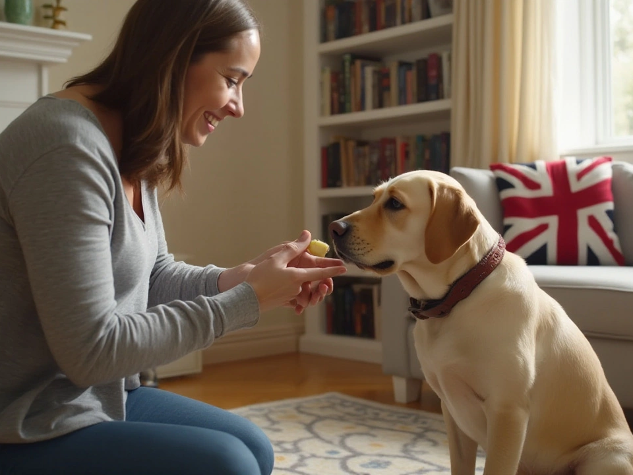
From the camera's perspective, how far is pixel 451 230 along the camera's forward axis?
4.64 ft

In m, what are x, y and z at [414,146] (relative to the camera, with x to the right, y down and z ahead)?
(0.52, -0.48, 3.92)

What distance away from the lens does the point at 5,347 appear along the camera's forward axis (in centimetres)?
104

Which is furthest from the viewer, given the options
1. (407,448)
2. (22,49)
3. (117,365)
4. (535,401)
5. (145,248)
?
(22,49)

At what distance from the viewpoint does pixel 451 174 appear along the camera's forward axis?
9.80ft

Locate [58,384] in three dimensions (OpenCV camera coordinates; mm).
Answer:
(-373, 212, 1074)

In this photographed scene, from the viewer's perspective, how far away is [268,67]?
4300 millimetres

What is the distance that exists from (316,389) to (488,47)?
1.70m

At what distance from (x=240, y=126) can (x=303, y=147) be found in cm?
47

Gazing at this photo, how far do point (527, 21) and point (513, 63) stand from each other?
18cm

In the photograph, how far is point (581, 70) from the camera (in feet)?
11.7

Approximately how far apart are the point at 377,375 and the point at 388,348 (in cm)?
67

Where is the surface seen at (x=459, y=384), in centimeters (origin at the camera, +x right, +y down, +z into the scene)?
(28, 29, 145)

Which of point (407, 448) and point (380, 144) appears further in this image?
point (380, 144)

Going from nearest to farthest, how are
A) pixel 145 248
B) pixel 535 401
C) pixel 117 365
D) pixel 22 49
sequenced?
pixel 117 365
pixel 145 248
pixel 535 401
pixel 22 49

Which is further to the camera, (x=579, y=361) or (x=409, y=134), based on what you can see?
(x=409, y=134)

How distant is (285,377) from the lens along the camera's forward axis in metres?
3.47

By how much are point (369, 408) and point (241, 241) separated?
1.66 metres

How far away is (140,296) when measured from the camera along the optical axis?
1.26m

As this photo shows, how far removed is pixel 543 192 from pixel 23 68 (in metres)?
2.14

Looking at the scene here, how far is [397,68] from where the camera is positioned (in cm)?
396

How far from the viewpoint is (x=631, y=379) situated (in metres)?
2.28

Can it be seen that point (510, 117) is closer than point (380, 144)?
Yes
